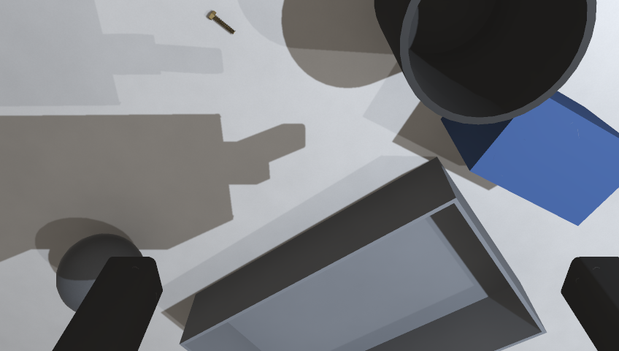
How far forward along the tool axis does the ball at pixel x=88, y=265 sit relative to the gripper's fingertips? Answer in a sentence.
Moving straight along its axis, the tool tip reaches the level of the ball at pixel x=88, y=265 after 0.12 metres.

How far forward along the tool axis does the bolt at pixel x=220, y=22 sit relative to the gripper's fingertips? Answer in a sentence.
Moving straight along its axis, the tool tip reaches the level of the bolt at pixel x=220, y=22 after 0.16 metres.

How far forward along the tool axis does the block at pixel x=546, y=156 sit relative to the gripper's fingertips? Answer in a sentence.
Moving straight along its axis, the tool tip reaches the level of the block at pixel x=546, y=156 after 0.10 metres.

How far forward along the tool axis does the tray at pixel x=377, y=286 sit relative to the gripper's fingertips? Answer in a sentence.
Moving straight along its axis, the tool tip reaches the level of the tray at pixel x=377, y=286 after 0.16 metres.

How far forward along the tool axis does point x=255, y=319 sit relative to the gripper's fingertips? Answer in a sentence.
Moving straight along its axis, the tool tip reaches the level of point x=255, y=319 after 0.16 metres.

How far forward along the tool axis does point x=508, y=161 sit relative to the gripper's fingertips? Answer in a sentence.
Moving straight along its axis, the tool tip reaches the level of point x=508, y=161 after 0.10 metres.

